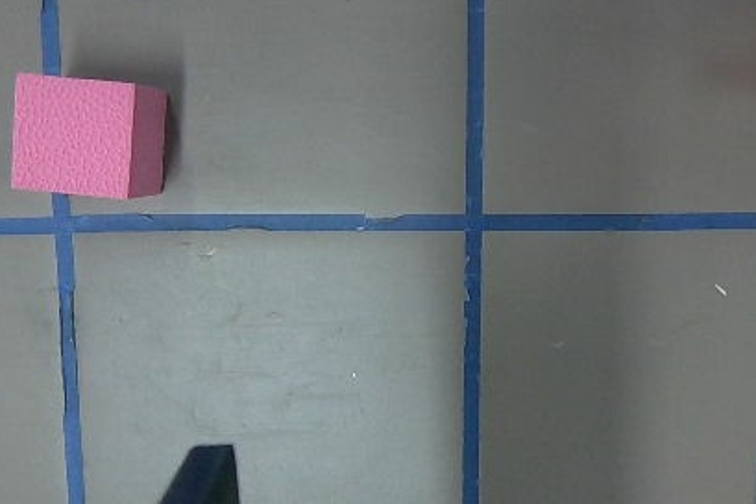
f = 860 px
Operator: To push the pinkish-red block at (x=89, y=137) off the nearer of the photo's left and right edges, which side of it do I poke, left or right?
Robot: Right.
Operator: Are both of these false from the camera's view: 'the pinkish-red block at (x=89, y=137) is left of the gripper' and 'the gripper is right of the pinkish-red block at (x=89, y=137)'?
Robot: No.
